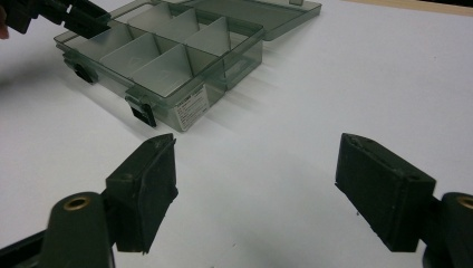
Query: Estimate the sticker label's real width, not how big it looks in the image. Measure in cm. Number only.
Result: 3.4
Query: Where along the depth axis is the sticker label, counting from the camera in cm? Number only.
Result: 20.2
Query: In terms of depth, which comes first from the camera: the lid or the compartment box?
Result: compartment box
